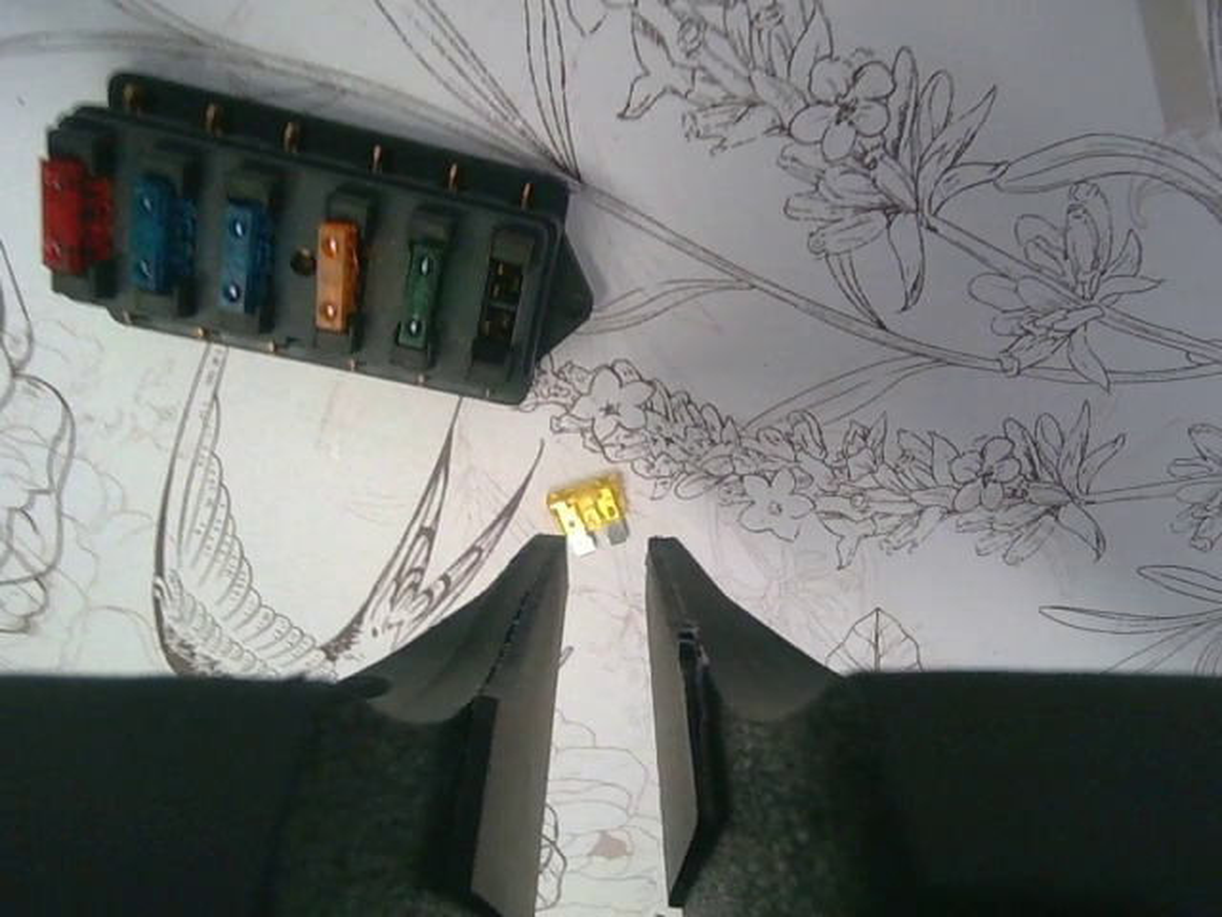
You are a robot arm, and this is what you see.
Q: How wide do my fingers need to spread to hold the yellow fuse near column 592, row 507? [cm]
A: 1.8cm
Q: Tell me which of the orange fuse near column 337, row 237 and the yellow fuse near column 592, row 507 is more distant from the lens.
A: The yellow fuse
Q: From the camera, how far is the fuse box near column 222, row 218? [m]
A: 0.140m
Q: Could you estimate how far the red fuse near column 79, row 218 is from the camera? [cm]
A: 13.2cm
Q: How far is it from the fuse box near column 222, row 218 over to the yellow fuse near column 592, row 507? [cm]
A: 10.5cm
